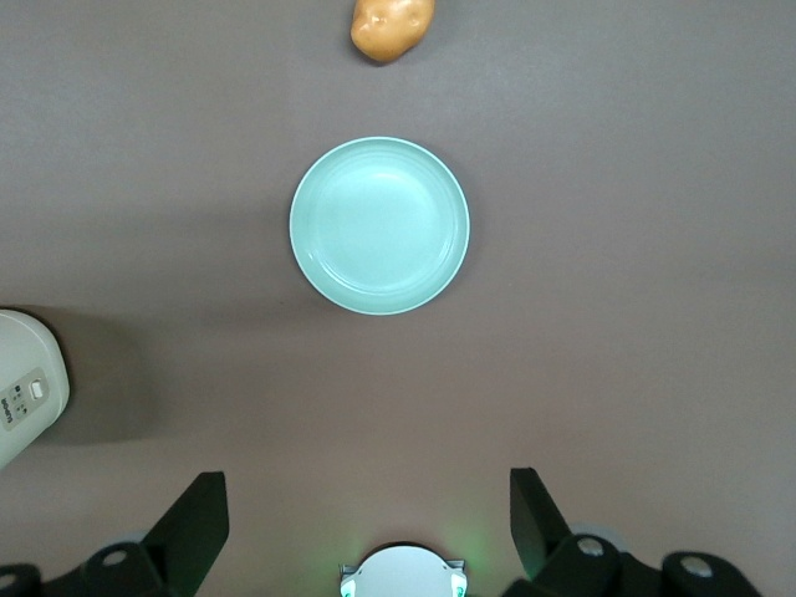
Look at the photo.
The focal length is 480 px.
Q: Determine the axial distance between the fingertips and the plate at [379, 226].
A. 16 inches
B. 28 inches
A: A. 16 inches
